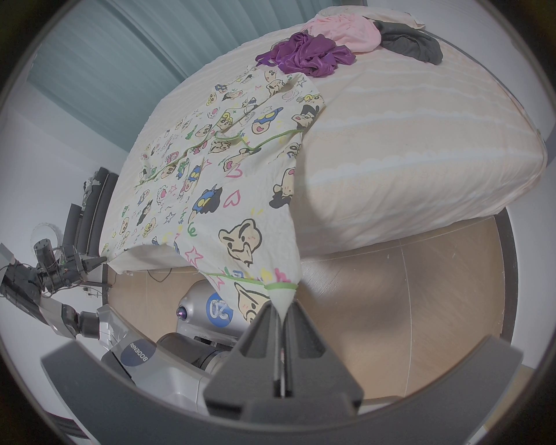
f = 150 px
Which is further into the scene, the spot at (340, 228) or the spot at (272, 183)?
the spot at (340, 228)
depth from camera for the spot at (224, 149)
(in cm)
22 centimetres
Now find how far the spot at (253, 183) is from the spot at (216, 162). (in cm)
11 centimetres
